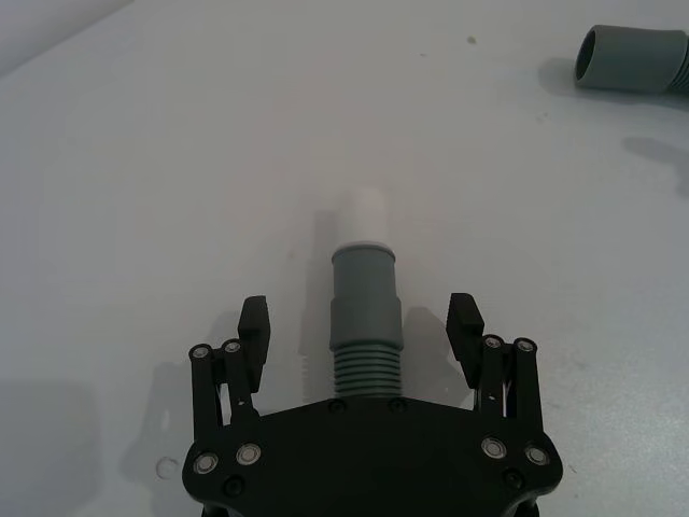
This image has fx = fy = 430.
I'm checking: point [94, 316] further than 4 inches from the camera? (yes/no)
yes
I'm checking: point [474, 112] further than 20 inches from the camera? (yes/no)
no
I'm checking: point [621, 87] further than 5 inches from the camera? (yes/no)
yes
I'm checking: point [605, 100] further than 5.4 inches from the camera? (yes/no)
yes
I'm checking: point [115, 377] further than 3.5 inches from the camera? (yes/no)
yes
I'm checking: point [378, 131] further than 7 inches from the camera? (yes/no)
yes
